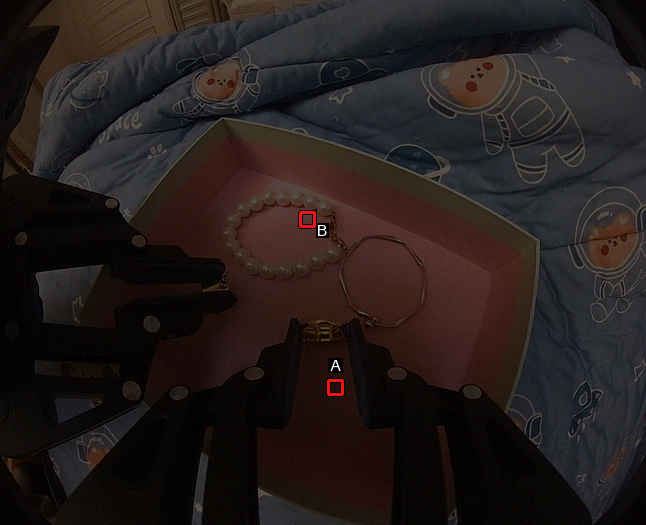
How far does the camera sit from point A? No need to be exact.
about 12 cm

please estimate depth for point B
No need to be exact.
about 15 cm

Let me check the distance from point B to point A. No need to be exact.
about 10 cm

